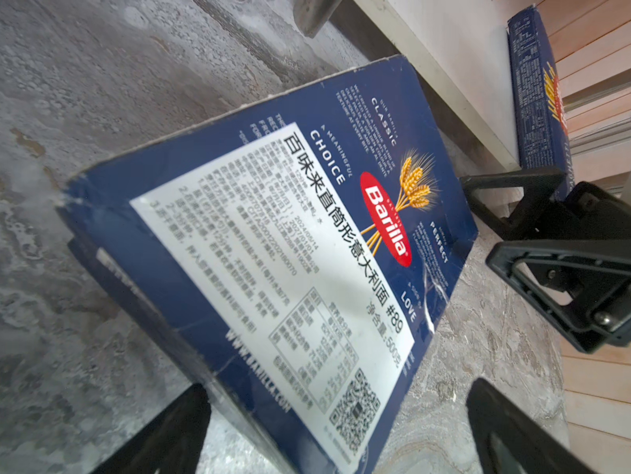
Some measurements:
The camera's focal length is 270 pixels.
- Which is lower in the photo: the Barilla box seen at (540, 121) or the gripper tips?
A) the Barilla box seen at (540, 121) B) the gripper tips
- B
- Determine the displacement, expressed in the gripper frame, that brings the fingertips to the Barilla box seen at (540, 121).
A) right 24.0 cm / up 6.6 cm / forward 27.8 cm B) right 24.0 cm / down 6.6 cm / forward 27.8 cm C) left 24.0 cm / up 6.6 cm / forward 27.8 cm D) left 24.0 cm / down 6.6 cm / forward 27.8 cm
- A
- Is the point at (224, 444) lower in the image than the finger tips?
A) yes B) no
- A
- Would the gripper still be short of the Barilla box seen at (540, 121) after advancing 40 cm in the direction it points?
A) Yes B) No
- B
